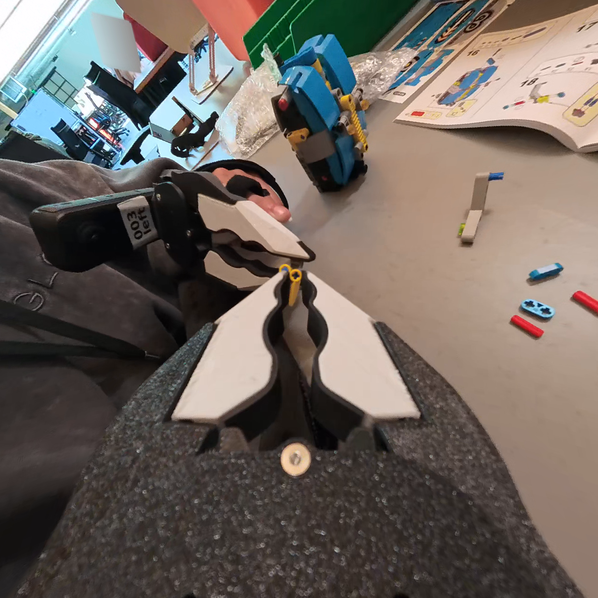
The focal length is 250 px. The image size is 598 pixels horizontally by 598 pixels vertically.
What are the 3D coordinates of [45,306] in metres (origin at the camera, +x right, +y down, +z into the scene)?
(-0.248, 0.007, 0.246)

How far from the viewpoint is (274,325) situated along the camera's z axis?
101mm

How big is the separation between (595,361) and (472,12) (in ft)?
1.42

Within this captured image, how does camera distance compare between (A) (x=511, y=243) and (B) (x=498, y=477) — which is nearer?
(B) (x=498, y=477)

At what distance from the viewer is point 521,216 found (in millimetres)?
179

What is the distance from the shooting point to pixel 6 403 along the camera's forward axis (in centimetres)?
18.2

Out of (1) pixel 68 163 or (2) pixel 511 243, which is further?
(1) pixel 68 163

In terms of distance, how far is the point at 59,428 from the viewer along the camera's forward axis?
0.624ft

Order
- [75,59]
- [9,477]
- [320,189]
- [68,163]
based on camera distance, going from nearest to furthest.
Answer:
1. [9,477]
2. [320,189]
3. [68,163]
4. [75,59]

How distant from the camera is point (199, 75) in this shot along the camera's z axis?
105.2 centimetres

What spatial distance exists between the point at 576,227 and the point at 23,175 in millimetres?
525

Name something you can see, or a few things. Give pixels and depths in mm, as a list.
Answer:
- blue model vehicle (323, 119): 217 mm
- open instruction booklet (517, 90): 210 mm

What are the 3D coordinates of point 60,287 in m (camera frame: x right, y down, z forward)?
(-0.242, -0.012, 0.255)

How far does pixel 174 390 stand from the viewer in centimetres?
7.0

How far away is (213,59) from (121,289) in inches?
38.05

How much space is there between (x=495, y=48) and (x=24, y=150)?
5.002ft

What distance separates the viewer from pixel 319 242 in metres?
0.27

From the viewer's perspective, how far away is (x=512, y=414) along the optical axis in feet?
0.45
